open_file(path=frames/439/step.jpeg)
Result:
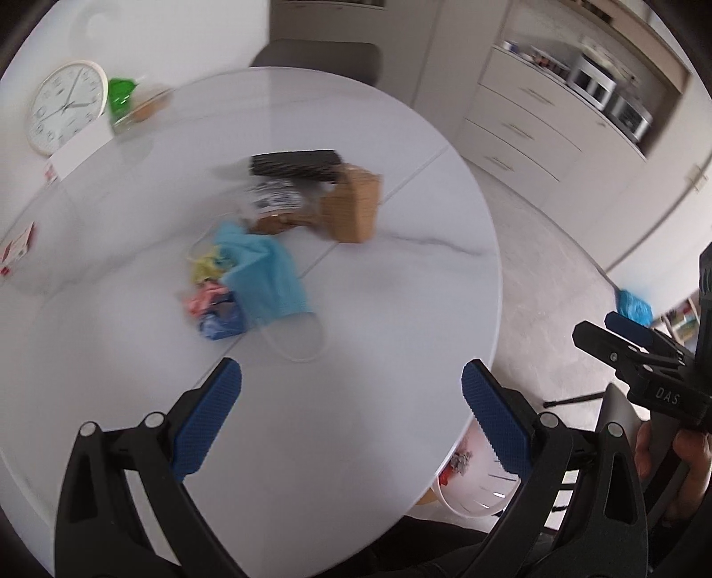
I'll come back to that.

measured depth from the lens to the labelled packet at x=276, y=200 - 29.4 cm
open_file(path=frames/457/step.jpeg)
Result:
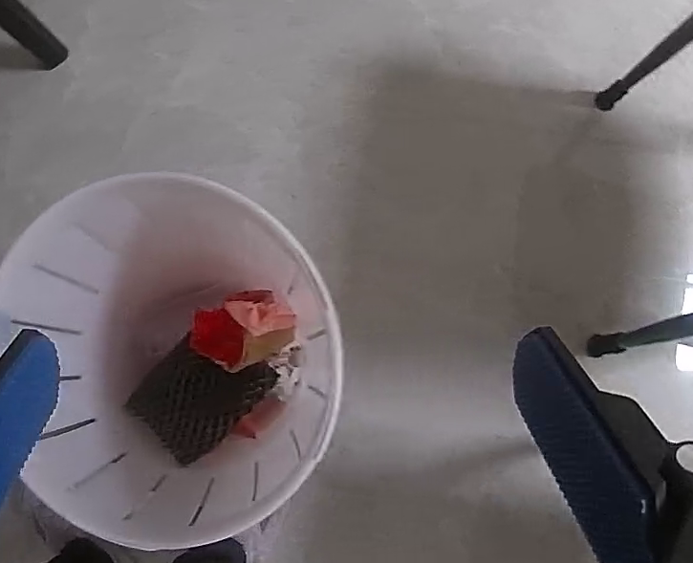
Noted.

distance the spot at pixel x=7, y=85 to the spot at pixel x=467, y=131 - 82.4 cm
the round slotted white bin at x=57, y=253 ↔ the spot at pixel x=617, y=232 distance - 83.6 cm
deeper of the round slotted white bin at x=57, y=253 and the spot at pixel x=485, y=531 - the spot at pixel x=485, y=531
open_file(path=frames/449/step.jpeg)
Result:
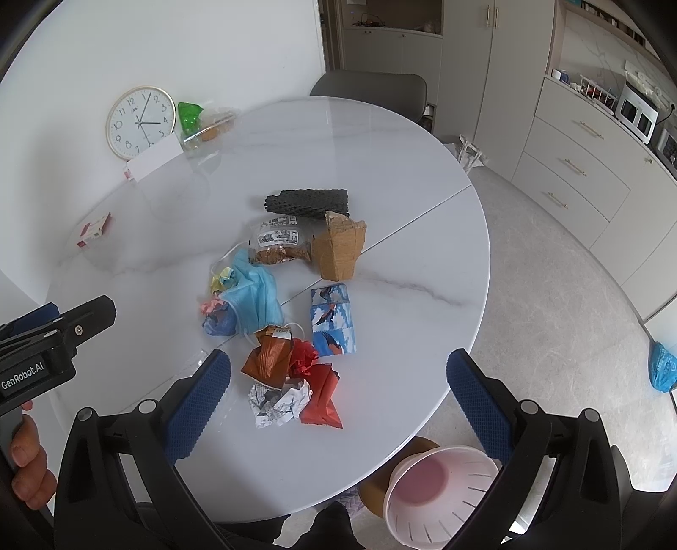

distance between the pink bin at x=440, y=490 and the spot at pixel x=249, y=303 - 69.7 cm
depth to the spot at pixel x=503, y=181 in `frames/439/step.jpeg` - 162.3 cm
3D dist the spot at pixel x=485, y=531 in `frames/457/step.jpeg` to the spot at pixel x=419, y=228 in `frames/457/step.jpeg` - 48.9 cm
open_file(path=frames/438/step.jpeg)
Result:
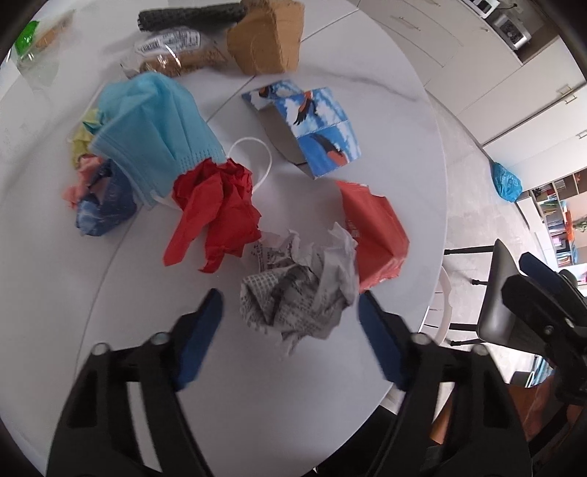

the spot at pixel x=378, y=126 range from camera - 18.6 cm
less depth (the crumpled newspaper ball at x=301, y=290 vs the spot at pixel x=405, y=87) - the crumpled newspaper ball at x=301, y=290
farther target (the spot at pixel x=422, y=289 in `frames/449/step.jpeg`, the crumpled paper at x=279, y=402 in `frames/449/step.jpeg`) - the spot at pixel x=422, y=289 in `frames/449/step.jpeg`
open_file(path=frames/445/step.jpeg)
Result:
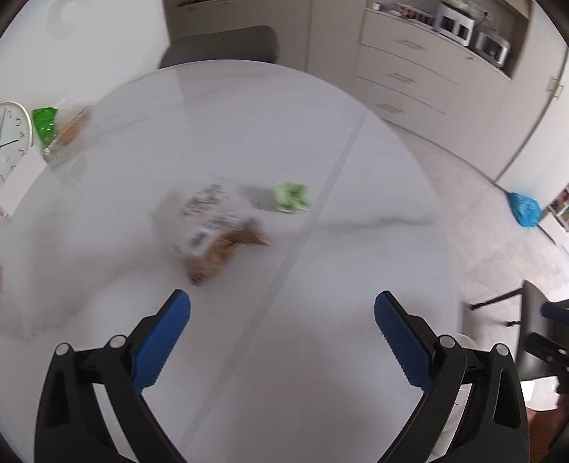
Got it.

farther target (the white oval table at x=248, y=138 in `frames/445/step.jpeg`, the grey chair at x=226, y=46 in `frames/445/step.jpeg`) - the grey chair
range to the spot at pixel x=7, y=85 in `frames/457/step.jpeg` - 90.2 cm
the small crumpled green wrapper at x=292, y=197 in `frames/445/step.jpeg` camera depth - 26.2 cm
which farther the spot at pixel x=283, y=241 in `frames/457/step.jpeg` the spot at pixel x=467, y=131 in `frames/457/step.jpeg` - the spot at pixel x=467, y=131 in `frames/457/step.jpeg`
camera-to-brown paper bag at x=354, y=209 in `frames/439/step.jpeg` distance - 28.5 cm
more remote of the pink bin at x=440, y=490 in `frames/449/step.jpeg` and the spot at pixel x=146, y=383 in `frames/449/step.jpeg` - the pink bin at x=440, y=490 in `frames/449/step.jpeg`
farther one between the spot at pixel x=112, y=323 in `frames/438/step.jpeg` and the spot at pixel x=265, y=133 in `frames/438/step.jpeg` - the spot at pixel x=265, y=133 in `frames/438/step.jpeg`
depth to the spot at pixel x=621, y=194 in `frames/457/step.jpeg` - 91.2 cm
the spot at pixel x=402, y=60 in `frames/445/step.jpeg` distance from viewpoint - 112.8 cm
